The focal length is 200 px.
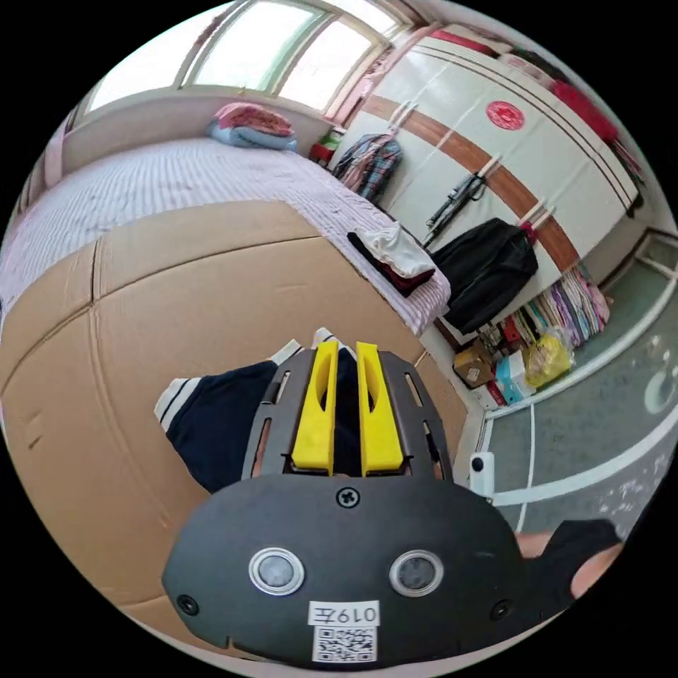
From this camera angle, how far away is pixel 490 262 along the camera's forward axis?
1507 millimetres

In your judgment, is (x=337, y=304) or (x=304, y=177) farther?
(x=304, y=177)

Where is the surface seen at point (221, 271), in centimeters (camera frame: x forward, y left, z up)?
(44.6, 32.4, 19.2)

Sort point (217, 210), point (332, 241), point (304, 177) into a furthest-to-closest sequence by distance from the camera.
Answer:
point (304, 177), point (332, 241), point (217, 210)

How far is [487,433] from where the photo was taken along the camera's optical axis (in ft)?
5.915

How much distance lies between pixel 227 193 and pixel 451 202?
82.77 inches

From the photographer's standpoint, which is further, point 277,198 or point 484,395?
point 484,395

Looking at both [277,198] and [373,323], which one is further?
[277,198]

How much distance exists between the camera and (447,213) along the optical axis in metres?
1.706

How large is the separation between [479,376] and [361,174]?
2700 mm

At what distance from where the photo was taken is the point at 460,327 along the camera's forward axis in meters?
1.870

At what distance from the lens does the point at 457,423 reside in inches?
22.79

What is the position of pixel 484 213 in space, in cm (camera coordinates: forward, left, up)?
(147.8, -146.6, 135.8)

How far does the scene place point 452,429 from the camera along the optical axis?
0.553m

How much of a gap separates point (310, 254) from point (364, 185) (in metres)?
2.064

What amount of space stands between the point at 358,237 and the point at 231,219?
1.808 ft

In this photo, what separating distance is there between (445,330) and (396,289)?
166.3 cm

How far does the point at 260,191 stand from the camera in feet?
2.528

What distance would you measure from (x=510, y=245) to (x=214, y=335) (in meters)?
2.300

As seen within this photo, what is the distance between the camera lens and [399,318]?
69.7 centimetres

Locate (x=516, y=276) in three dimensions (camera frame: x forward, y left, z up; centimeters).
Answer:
(137.8, -163.0, 63.9)

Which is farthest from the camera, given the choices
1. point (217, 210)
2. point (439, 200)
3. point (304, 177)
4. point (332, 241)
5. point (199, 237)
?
point (439, 200)

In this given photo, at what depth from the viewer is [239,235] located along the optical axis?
0.539 metres
